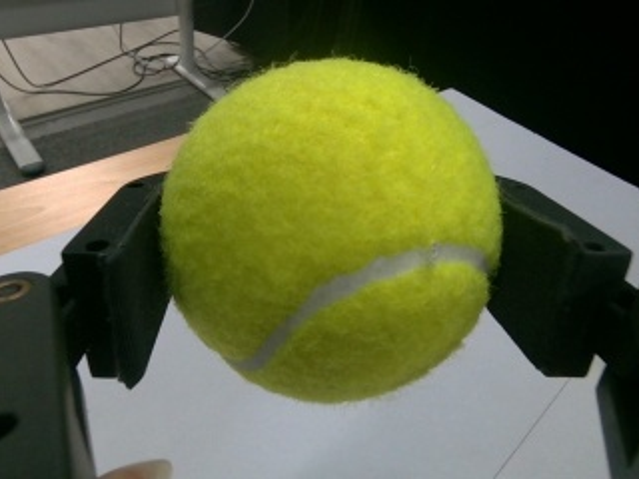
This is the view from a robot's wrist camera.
Operator: Is the ball near 330,226 less than 16 cm away from where the picture was taken? True or false?
Robot: True.
Operator: Please identify which of the surface at 144,42 and the surface at 256,152 is nearest the camera.
Robot: Going with the surface at 256,152.
Operator: Tell me the distance between the camera and the surface at 408,408.
Robot: It's 25.9 cm away.
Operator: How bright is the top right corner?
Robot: Very dark, almost black
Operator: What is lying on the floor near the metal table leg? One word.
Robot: cables
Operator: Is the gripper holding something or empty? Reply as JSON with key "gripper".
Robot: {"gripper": "holding"}
